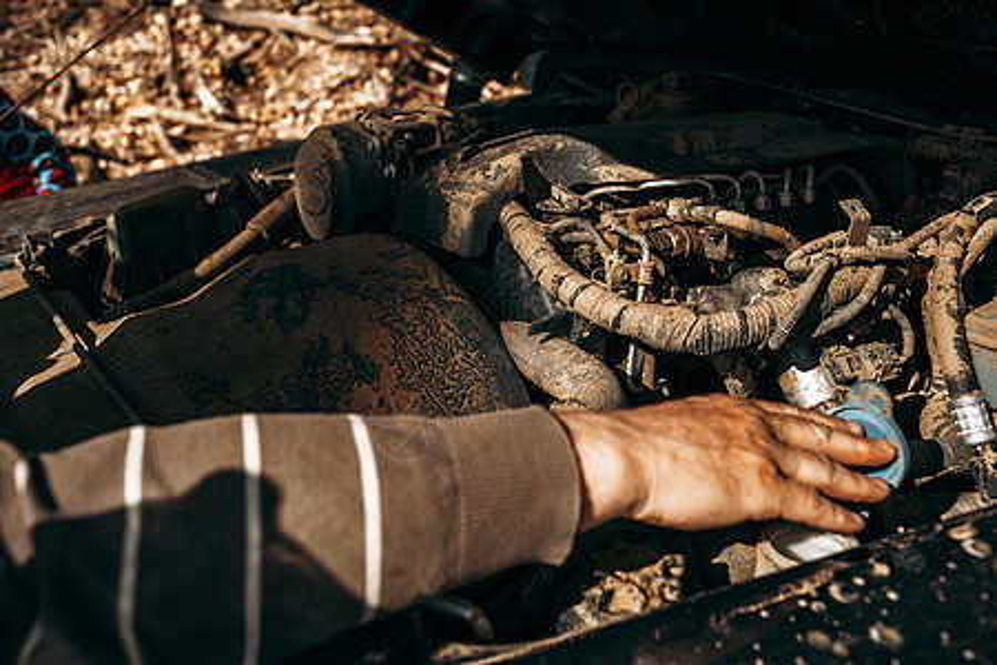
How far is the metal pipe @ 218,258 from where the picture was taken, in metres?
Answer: Approx. 0.763 metres.
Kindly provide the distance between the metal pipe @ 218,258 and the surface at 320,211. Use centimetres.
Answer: Approx. 8.7 centimetres.
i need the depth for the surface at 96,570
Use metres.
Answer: Approx. 0.402 metres.
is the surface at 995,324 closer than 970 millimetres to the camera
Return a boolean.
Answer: True
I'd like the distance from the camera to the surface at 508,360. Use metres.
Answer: Approx. 0.666 metres.
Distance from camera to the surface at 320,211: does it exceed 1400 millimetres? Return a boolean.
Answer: False
